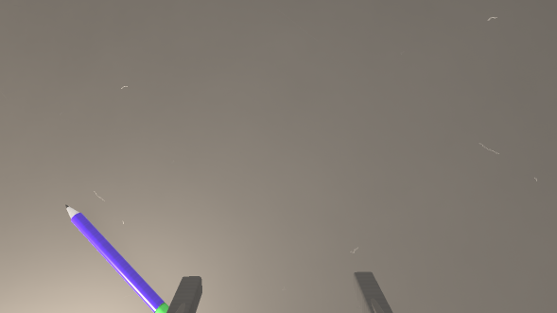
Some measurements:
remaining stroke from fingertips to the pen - 9.0 cm
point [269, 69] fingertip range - 16.1 cm
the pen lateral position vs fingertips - 11.9 cm left
